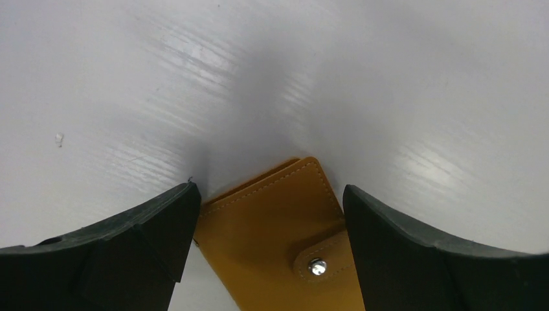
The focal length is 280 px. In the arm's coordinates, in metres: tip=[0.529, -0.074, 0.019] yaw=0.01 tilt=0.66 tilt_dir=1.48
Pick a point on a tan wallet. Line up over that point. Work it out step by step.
Tan wallet: pixel (271, 231)
Going straight down, the gripper lands at: (269, 189)
Error right in the picture ~ 0.001 m
Error up in the picture ~ -0.021 m
Picture right, in the arm's axes = (cos(yaw), sin(yaw)) = (cos(0.01), sin(0.01)) = (1.000, 0.010)
Picture up, in the arm's axes = (-sin(yaw), cos(yaw)) = (-0.010, 1.000)
Move = error right * picture right + error up * picture up = 0.001 * (1.000, 0.010) + (-0.021) * (-0.010, 1.000) = (0.001, -0.021) m
Goal = tip + move = (0.529, -0.074) + (0.001, -0.021) = (0.530, -0.095) m
Length of the move = sqrt(0.001**2 + (-0.021)**2) = 0.021 m
Lined up before the move (within 0.02 m)? 0.021 >= 0.02, so no
